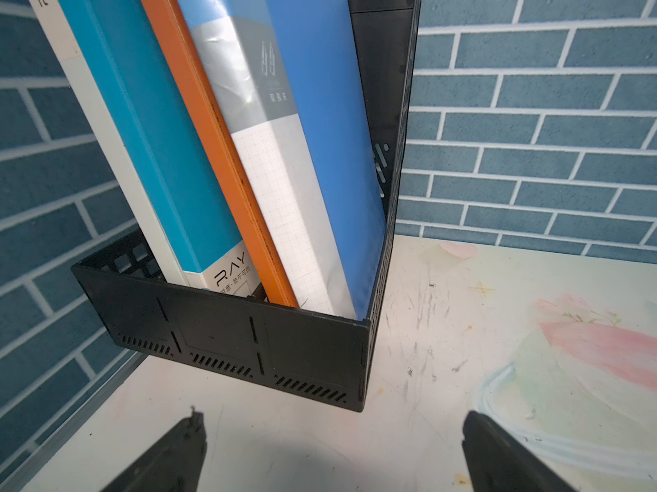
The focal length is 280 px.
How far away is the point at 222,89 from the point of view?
0.147 meters

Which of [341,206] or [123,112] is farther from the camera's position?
[341,206]

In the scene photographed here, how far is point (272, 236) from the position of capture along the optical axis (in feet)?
0.598

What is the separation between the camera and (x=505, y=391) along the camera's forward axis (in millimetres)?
226

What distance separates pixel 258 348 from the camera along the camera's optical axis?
0.714ft

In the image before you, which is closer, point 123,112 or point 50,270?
point 123,112

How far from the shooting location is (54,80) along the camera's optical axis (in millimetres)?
245

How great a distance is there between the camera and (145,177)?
0.597 ft

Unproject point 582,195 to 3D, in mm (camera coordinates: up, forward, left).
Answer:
(67, 389, -362)

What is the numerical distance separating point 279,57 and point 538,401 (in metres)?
0.305

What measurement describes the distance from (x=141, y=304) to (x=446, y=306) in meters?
0.304

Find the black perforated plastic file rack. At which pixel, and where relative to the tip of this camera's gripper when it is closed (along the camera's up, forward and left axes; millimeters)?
(246, 340), offset (-16, 125, 67)

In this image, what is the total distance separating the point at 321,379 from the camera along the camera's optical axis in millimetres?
212

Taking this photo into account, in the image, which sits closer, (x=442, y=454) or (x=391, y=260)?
(x=442, y=454)

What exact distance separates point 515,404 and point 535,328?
10.1cm

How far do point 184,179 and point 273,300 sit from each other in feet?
0.332

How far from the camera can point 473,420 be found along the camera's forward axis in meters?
0.084

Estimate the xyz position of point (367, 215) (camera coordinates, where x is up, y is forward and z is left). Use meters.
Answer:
(0.032, 0.314, -0.044)
